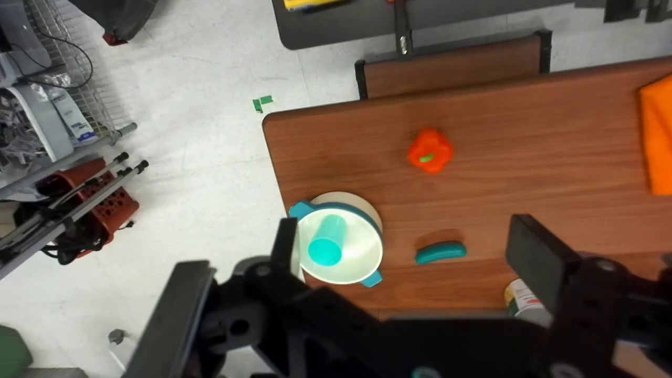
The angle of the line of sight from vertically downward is 30 deg.
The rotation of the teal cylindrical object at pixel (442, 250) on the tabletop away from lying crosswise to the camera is 26 deg.
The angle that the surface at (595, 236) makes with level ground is 0 deg.
